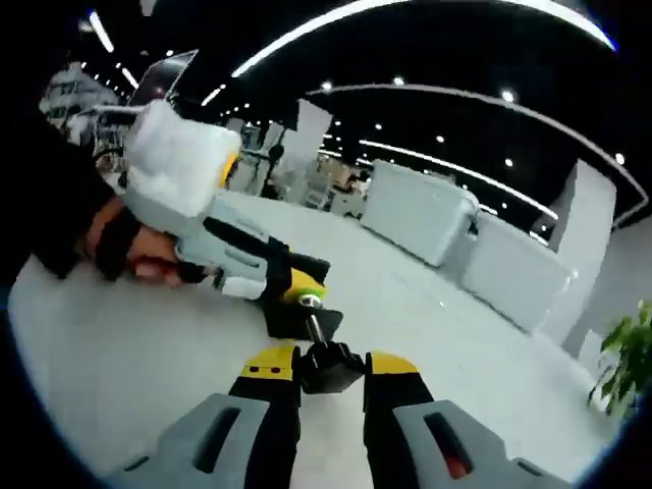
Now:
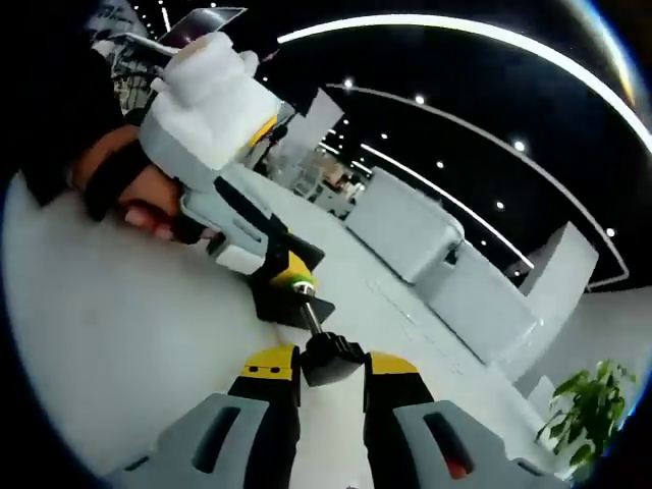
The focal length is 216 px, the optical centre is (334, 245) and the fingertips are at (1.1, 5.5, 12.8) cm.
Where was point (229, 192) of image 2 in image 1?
[221, 228]
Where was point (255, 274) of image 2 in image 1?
[261, 297]
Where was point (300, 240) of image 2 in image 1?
[300, 256]
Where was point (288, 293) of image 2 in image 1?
[297, 308]
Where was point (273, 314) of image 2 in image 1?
[284, 330]
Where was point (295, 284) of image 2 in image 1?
[302, 298]
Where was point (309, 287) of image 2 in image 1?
[314, 299]
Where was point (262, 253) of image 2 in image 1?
[262, 277]
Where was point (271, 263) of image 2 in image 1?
[274, 284]
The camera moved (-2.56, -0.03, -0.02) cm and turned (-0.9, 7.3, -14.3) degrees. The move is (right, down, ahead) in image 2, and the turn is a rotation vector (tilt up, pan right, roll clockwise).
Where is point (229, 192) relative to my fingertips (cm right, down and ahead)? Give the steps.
Same point in image 1: (221, 228)
Lens distortion: large, but it has little effect on this depth
With the camera's turn undone = (221, 228) rotated by (0.9, -7.3, 14.3) degrees = (192, 190)
Disparity in x = 192 − 229 = -37 px
Pixels from centre = 192 − 334 = -142 px
Depth = (focal length × move right − pixels from centre × move ahead) ÷ disparity = (216 × (-2.56) − (-142) × (-0.02)) ÷ (-37) = (-552.96 − 2.84) ÷ (-37) = -555.8 ÷ (-37) = 15.0 cm
Right of the camera ≈ -8.2 cm
Down from the camera ≈ -4.2 cm
Offset = (right, down, depth) − fingertips = (-8.2, -4.2, 15.0) − (1.1, 5.5, 12.8) = (-9.3, -9.7, 2.2) cm
If I closed now, would that point be between the fingertips? no
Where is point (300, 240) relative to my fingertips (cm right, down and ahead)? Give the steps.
Same point in image 1: (300, 256)
Lens distortion: small
With the camera's turn undone = (300, 256) rotated by (0.9, -7.3, 14.3) degrees = (270, 240)
Disparity in x = 270 − 300 = -30 px
Pixels from centre = 270 − 334 = -64 px
Depth = (focal length × move right − pixels from centre × move ahead) ÷ disparity = (216 × (-2.56) − (-64) × (-0.02)) ÷ (-30) = (-552.96 − 1.28) ÷ (-30) = -554.24 ÷ (-30) = 18.5 cm
Right of the camera = (x − centre x) × depth ÷ focal length = (300 − 334) × 18.5 ÷ 216 = -2.9 cm
Down from the camera = (y − centre y) × depth ÷ focal length = (240 − 245) × 18.5 ÷ 216 = -0.4 cm
Offset = (right, down, depth) − fingertips = (-2.9, -0.4, 18.5) − (1.1, 5.5, 12.8) = (-4.0, -5.9, 5.7) cm
If I closed now, would that point be between the fingertips? no
